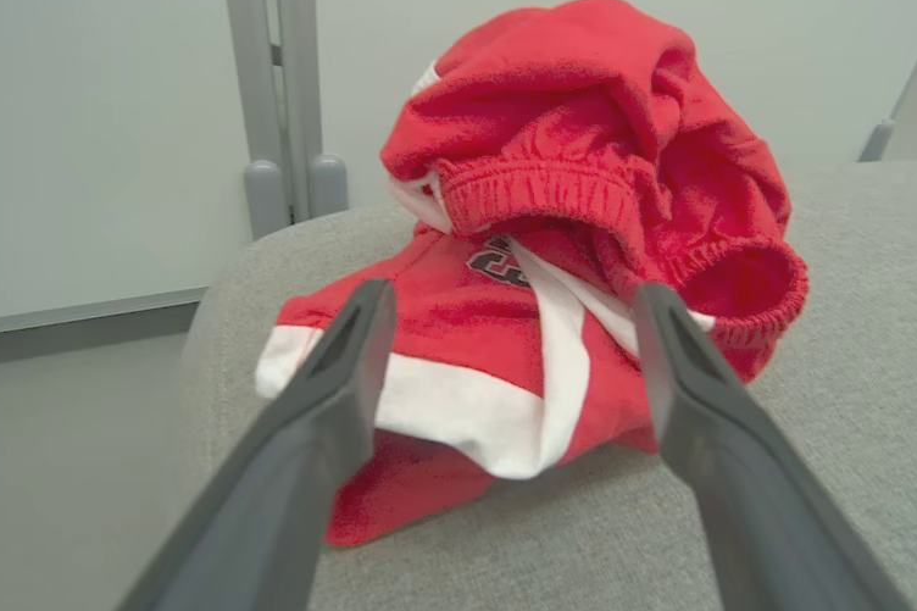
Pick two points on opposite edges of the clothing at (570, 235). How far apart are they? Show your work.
Physical size ≈ 18.2 cm
Edges: (255, 384), (765, 143)
Size in the image = √((765 − 255)² + (384 − 143)²) = 564 px
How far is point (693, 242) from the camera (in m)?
0.20
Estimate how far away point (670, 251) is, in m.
0.20
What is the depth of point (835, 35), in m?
0.85
